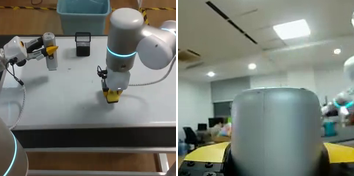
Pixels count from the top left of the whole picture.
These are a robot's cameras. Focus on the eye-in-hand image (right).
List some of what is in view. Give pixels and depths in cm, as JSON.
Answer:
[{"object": "probe", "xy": [276, 147], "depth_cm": 7.9}]

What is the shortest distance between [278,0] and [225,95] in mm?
3931

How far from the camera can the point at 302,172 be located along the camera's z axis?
0.079m

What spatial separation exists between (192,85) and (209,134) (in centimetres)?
163.3

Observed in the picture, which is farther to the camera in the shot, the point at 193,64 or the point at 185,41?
the point at 193,64

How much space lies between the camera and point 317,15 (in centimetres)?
290.8

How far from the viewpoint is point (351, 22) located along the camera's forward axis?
3180 millimetres

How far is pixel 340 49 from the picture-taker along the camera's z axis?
427.9 centimetres

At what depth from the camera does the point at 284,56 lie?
4541 millimetres

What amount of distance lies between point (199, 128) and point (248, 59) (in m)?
2.848

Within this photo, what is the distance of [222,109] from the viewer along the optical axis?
18.888ft

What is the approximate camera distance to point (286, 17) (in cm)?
297.6

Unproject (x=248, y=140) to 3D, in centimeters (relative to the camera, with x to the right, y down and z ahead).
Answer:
(-0.8, 2.5, 8.4)

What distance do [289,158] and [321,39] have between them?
4.141 m

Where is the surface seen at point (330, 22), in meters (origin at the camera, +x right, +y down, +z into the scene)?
(1.202, -1.208, 3.170)

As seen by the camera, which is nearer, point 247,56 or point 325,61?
point 247,56

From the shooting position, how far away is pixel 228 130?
2337 mm

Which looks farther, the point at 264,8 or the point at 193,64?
the point at 193,64
